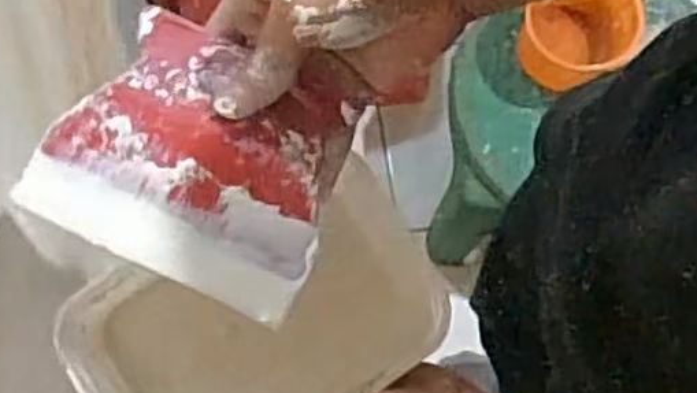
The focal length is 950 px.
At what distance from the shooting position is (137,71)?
0.412 metres

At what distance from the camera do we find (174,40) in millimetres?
418

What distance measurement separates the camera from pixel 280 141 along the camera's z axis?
411mm

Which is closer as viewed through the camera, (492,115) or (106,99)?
(106,99)

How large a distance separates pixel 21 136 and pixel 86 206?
0.292 metres

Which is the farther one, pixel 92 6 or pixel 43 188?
pixel 92 6

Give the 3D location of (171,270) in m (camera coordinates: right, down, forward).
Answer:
(-0.073, 0.031, 0.391)

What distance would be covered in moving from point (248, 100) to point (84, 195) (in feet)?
0.261

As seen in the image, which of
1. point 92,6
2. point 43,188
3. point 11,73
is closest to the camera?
point 43,188

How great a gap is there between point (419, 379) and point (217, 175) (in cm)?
14.5

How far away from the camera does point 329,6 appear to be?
37.3 centimetres

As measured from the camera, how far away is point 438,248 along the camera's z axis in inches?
52.91

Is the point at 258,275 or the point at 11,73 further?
the point at 11,73

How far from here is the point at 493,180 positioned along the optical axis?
1.163m

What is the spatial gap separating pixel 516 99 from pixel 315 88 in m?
0.782

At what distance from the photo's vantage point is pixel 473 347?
1.332 metres

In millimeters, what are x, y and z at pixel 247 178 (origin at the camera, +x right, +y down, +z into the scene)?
(-43, -8, 405)

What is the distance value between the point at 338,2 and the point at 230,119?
0.073 metres

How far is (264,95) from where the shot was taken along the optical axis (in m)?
0.402

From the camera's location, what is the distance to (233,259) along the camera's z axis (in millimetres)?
397

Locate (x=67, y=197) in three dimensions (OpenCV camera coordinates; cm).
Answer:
(-11.7, 0.1, 38.9)

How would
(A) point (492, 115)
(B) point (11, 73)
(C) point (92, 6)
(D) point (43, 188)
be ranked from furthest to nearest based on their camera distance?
1. (A) point (492, 115)
2. (C) point (92, 6)
3. (B) point (11, 73)
4. (D) point (43, 188)
